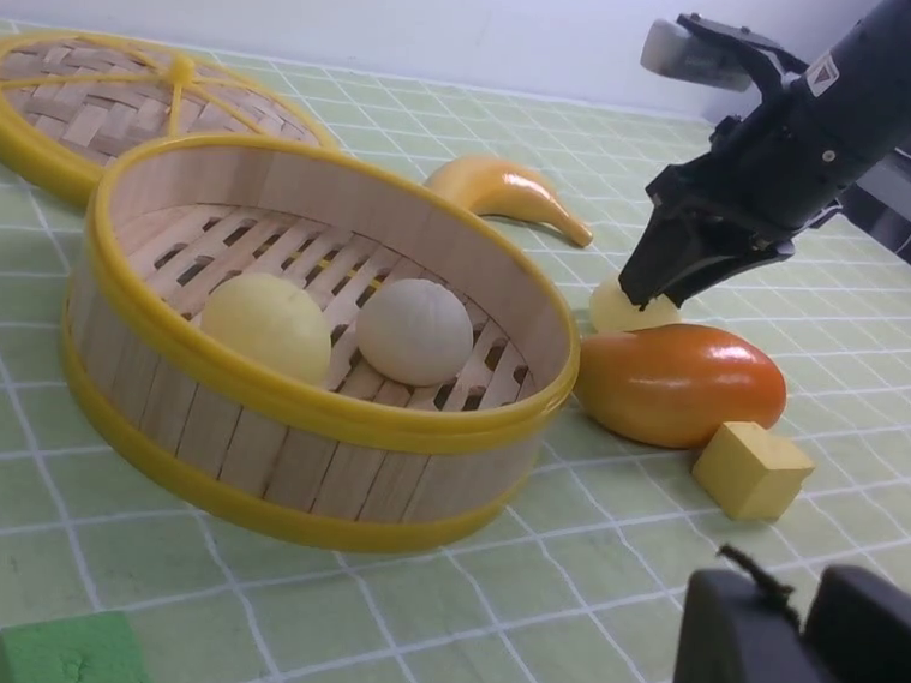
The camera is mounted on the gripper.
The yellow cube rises 1.5 inches from the table.
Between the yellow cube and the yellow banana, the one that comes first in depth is the yellow cube.
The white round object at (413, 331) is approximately 1.9 inches in width.
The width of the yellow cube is 1.9 inches.
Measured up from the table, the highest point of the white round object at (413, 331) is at 2.6 inches.
